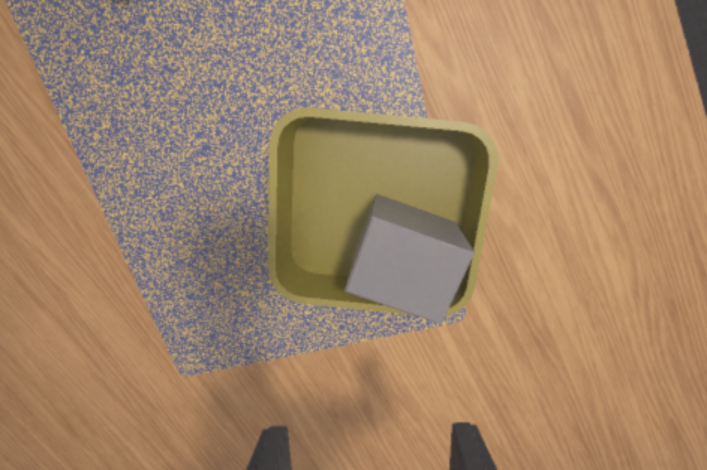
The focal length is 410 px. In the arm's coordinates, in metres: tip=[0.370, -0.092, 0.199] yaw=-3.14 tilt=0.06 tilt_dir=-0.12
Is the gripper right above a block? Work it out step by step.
Block: pixel (409, 259)
Spot straight below the gripper: (380, 271)
Gap right in the image: about 0.020 m
Gap up in the image: about 0.038 m
Image right, in the arm's axes = (cos(yaw), sin(yaw)) = (cos(-3.14), sin(-3.14)) = (-1.000, -0.002)
Image up, in the arm's axes = (-sin(yaw), cos(yaw)) = (0.002, -1.000)
Move = gap right * image right + gap up * image up = 0.020 * (-1.000, -0.002) + 0.038 * (0.002, -1.000) = (-0.020, -0.038) m
Goal = tip + move = (0.370, -0.092) + (-0.020, -0.038) = (0.350, -0.130) m
Length of the move = sqrt((-0.020)^2 + (-0.038)^2) = 0.043 m
Lined up (within 0.02 m)? 0.043 >= 0.02, so no
